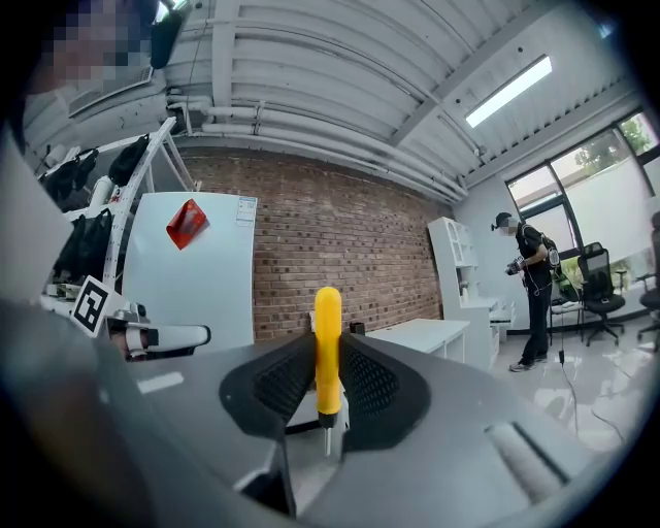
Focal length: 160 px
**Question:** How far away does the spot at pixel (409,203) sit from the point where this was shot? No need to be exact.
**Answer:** Around 202 centimeters

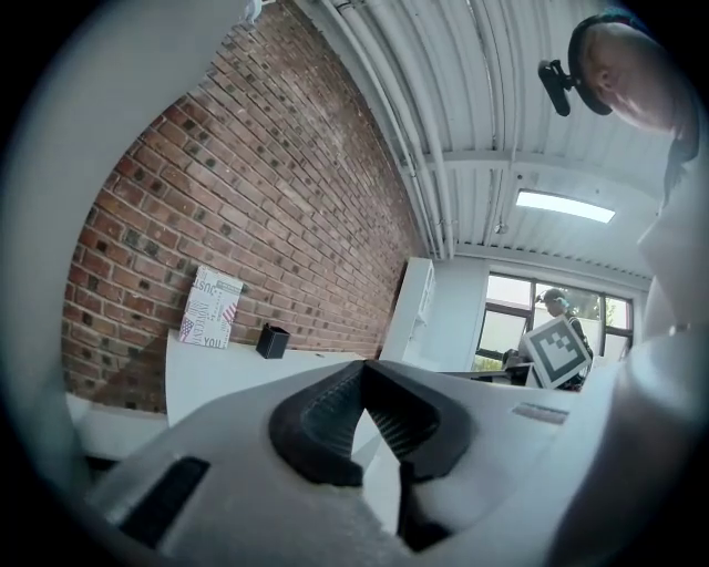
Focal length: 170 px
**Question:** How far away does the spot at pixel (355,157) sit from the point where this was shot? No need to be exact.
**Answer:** Around 99 centimeters

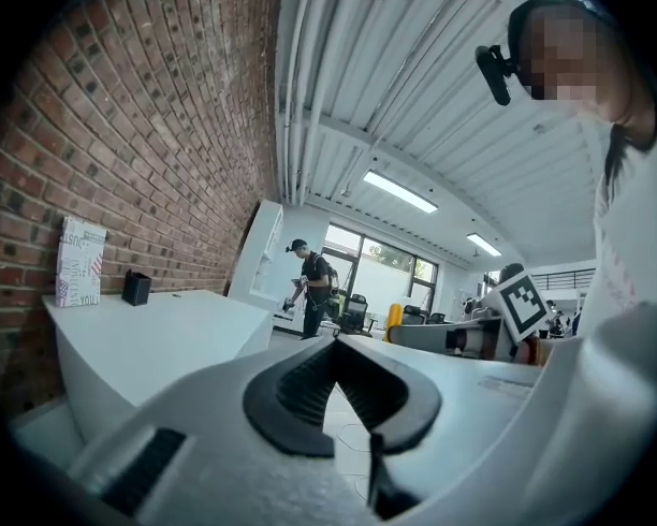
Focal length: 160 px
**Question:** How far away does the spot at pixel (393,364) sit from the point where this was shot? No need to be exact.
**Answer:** Around 7 centimeters

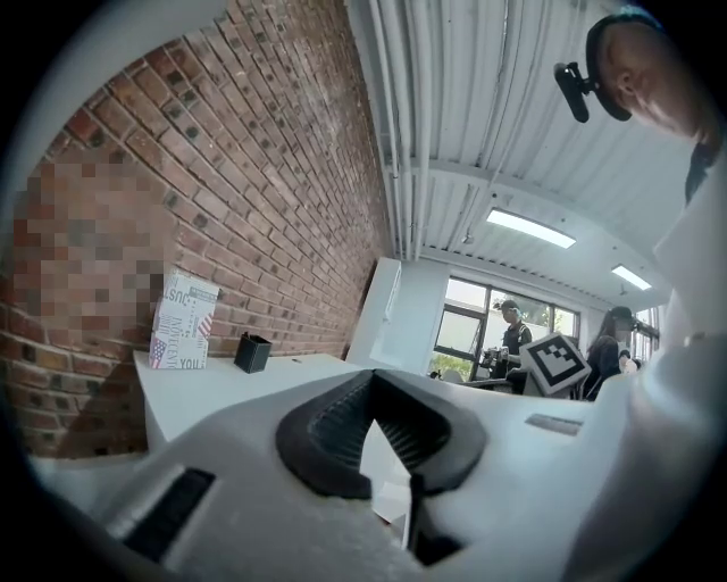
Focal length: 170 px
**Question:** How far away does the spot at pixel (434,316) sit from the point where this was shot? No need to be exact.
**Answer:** Around 298 centimeters

